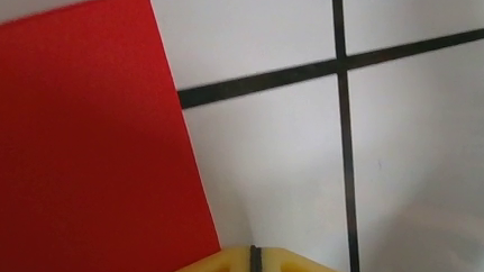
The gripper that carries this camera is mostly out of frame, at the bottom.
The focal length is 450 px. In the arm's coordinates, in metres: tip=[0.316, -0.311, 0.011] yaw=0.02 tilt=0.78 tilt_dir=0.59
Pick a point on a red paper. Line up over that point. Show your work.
Red paper: pixel (47, 193)
Where the gripper would land: (245, 263)
Gap right in the image: about -0.042 m
Gap up in the image: about 0.023 m
Image right, in the arm's axes = (cos(yaw), sin(yaw)) = (cos(0.02), sin(0.02)) = (1.000, 0.020)
Image up, in the arm's axes = (-sin(yaw), cos(yaw)) = (-0.020, 1.000)
Move = gap right * image right + gap up * image up = -0.042 * (1.000, 0.020) + 0.023 * (-0.020, 1.000) = (-0.042, 0.022) m
Goal = tip + move = (0.316, -0.311) + (-0.042, 0.022) = (0.274, -0.289) m
Length of the move = sqrt((-0.042)^2 + 0.022^2) = 0.047 m
Lined up already (within 0.02 m)? 0.047 >= 0.02, so no
